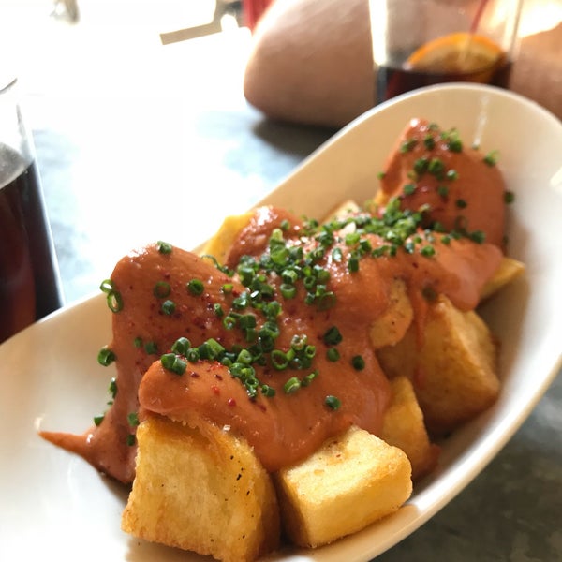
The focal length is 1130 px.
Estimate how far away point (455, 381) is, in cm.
39.3
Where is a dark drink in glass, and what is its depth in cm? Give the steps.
Position in the image: (428, 79)
Edge pixels: (375, 84), (510, 72)
Apparent size = √((510 − 375)² + (84 − 72)²) = 136 px
Real size ≈ 6.4 cm
Distance from the camera = focal length × real size / apparent size = 1130 × 6.4 / 136 = 53.2 cm
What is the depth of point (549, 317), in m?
0.399
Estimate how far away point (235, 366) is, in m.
0.358
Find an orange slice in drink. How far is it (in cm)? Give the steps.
Position in the image: (459, 56)
Edge pixels: (409, 56), (504, 57)
Apparent size = √((504 − 409)² + (57 − 56)²) = 95 px
Real size ≈ 4.3 cm
Distance from the camera = focal length × real size / apparent size = 1130 × 4.3 / 95 = 51.1 cm
